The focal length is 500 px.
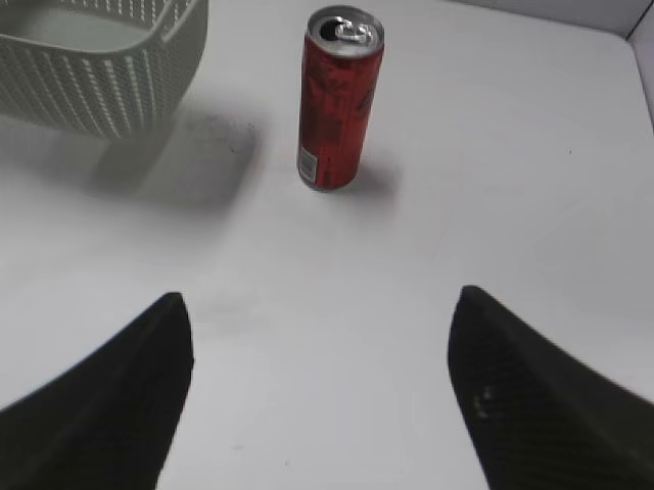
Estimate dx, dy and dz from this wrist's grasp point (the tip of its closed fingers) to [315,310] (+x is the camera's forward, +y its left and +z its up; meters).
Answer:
(0.241, 0.009, -0.036)

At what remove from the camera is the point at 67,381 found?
81 mm

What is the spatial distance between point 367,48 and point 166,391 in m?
0.271

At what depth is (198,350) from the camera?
0.341 meters

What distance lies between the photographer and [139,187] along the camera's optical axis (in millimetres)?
417

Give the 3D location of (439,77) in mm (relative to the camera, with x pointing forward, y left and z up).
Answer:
(521, -114, 155)

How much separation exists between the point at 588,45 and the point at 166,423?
61.5cm

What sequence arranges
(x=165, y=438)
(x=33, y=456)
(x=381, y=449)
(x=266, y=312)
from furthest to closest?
(x=266, y=312) → (x=381, y=449) → (x=165, y=438) → (x=33, y=456)

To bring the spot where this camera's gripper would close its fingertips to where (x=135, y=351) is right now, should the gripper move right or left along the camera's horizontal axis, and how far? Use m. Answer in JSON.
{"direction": "left", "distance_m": 0.033}

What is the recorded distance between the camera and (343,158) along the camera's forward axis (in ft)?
1.290

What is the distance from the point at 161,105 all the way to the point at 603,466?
0.330m

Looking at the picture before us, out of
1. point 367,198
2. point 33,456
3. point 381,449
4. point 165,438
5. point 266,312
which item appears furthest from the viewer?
point 367,198

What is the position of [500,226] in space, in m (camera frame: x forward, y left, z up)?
(0.417, -0.142, 0.000)

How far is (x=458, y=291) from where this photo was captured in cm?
37.9

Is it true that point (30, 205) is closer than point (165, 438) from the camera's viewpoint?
No

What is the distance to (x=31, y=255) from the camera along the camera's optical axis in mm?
376

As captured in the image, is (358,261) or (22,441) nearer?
(22,441)

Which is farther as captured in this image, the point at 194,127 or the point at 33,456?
the point at 194,127

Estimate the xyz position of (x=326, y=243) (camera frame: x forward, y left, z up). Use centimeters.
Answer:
(39.6, 0.2, -1.3)

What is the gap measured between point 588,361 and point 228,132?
1.130 ft

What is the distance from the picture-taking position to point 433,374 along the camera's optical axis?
34.1 centimetres

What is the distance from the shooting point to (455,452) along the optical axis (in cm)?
31.3

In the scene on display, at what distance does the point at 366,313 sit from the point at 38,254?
24.7cm

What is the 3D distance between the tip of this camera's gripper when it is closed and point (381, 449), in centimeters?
22.4

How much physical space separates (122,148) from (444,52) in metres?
0.343

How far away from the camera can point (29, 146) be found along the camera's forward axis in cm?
43.5

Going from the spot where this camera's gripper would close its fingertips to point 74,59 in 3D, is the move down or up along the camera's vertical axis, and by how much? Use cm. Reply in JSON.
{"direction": "up", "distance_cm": 11.8}
